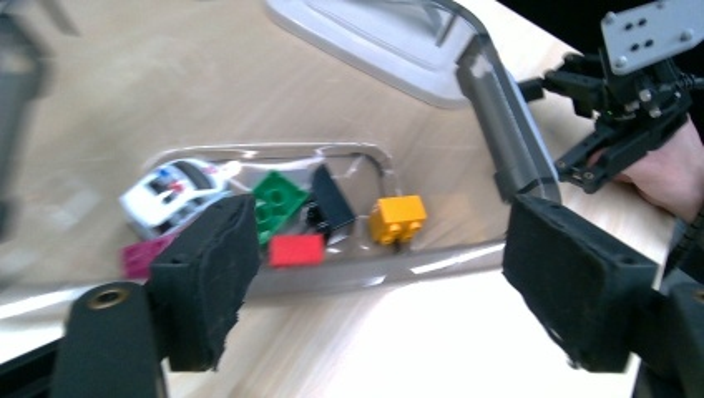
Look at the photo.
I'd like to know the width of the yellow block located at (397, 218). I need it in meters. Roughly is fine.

~0.04 m

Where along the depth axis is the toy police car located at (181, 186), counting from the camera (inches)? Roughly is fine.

~9 in

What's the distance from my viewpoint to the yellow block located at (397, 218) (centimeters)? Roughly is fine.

~25 cm

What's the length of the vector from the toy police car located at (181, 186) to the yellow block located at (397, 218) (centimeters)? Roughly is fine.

~14 cm

